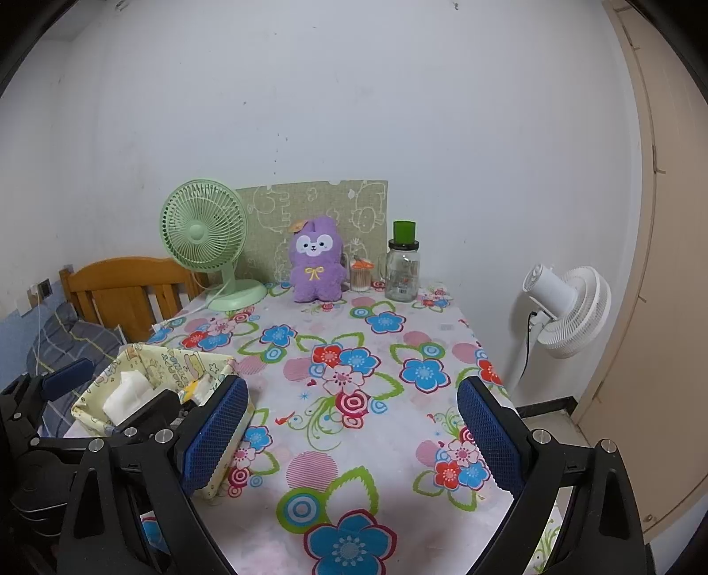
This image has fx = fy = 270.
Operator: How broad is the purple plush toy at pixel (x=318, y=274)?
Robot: Around 0.128 metres
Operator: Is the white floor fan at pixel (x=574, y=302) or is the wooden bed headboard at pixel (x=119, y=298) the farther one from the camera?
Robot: The wooden bed headboard
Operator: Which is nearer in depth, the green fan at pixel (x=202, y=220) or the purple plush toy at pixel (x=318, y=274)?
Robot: The green fan
